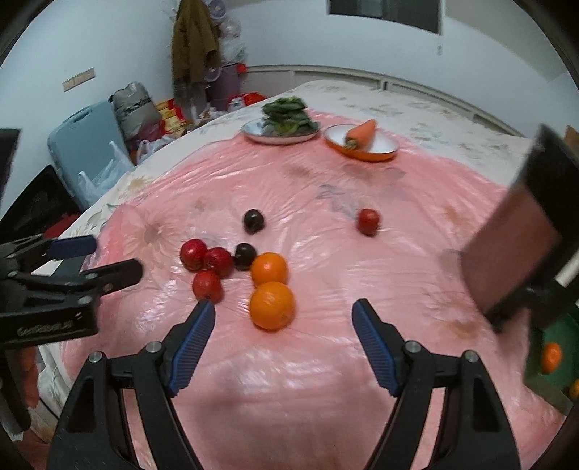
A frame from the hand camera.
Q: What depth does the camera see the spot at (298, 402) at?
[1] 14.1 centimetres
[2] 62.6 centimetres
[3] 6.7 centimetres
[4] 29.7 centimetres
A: 1
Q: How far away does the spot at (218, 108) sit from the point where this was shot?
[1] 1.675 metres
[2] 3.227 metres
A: 1
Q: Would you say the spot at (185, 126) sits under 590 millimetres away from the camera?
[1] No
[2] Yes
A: 1
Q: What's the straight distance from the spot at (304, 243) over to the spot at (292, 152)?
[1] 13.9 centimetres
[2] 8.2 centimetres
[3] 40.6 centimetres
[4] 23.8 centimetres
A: 4
